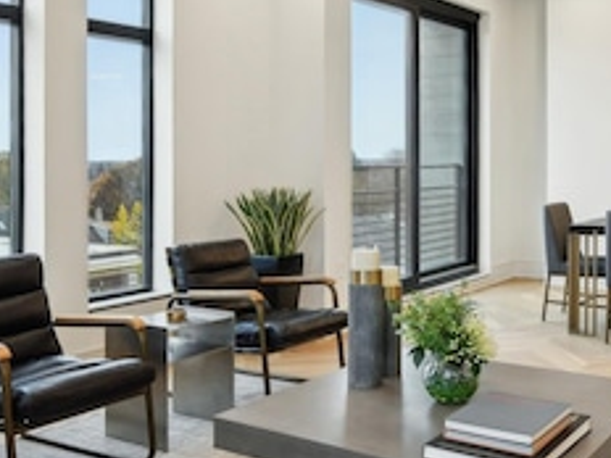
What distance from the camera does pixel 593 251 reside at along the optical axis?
597cm

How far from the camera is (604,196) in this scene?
7.40 metres

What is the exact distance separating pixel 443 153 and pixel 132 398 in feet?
15.9

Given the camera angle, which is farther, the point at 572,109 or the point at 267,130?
the point at 572,109

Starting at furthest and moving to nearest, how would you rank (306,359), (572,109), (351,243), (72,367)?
(572,109) → (351,243) → (306,359) → (72,367)

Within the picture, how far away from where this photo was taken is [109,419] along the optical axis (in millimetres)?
3826

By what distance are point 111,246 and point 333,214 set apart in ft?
4.90

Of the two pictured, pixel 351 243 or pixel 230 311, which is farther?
pixel 351 243

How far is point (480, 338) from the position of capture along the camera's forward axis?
261cm

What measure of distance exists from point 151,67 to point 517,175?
438 cm

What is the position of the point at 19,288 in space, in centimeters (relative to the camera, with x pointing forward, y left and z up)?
(368, 119, -24)

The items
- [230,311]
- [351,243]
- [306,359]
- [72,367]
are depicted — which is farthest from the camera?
[351,243]

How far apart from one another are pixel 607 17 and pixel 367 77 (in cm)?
245

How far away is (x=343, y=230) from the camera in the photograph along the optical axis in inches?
233

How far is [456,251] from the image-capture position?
804 centimetres

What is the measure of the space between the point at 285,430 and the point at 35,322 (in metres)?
1.62

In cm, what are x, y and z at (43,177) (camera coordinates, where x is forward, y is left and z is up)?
(460, 138, 29)

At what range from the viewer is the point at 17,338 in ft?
11.8

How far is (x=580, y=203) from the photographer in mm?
7547

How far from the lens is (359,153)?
6687 millimetres

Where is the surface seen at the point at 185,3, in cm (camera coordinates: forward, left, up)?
(531, 75, 145)

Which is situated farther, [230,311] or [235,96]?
[235,96]

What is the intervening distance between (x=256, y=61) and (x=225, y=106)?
0.45 m
